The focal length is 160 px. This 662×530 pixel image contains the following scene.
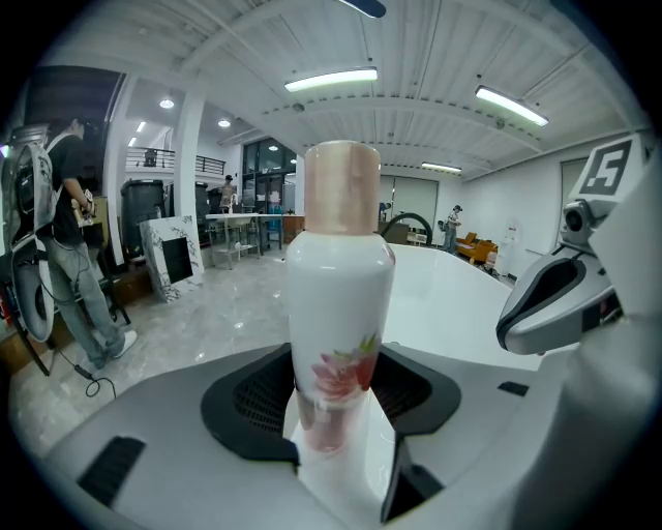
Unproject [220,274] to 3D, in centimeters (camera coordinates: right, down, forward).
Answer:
(-145.4, 11.2, 184.6)

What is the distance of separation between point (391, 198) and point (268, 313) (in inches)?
201.98

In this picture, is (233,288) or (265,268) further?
(265,268)

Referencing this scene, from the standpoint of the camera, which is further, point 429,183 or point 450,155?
point 429,183

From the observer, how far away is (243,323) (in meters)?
1.060

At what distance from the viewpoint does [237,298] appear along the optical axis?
1368 millimetres

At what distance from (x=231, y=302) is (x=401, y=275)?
1556 millimetres

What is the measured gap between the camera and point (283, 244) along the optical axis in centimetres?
388.5

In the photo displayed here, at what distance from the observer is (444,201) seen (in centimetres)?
432.2

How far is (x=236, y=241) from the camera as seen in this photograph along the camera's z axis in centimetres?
247.5

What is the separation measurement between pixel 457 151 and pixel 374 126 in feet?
7.617

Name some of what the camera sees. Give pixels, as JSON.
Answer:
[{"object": "white bottle", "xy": [338, 311]}, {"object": "person", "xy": [72, 260]}]

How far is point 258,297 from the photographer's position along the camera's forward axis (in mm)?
1431

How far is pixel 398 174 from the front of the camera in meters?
4.496

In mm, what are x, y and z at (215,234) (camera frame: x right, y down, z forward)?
(-1831, -515, 2166)

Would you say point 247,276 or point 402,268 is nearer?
point 402,268

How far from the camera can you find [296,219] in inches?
155.73

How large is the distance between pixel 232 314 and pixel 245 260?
1565mm
